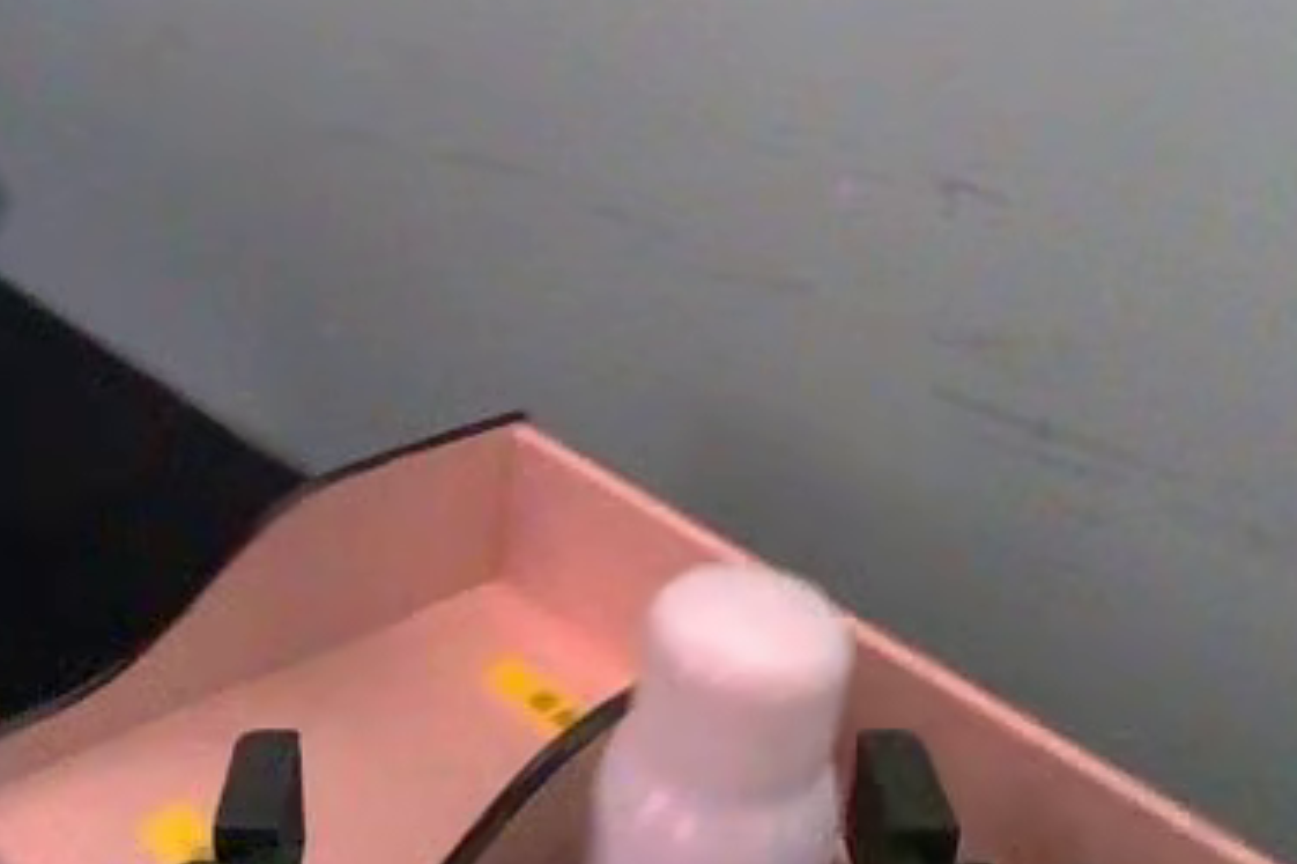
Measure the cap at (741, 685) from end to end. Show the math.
Actual size ~ 3.9 cm
Endpoints: (721, 793), (763, 568)
Size in pixels = sqrt((763 - 721)**2 + (793 - 568)**2) = 229 px
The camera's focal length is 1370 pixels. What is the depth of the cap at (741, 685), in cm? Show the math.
Distance = focal length * actual size / size in pixels = 1370 * 3.9 / 229 = 23.3 cm
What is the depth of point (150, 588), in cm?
55.3
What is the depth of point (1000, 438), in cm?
39.0
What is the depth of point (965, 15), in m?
0.37
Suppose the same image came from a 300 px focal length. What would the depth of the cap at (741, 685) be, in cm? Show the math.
Distance = focal length * actual size / size in pixels = 300 * 3.9 / 229 = 5.1 cm
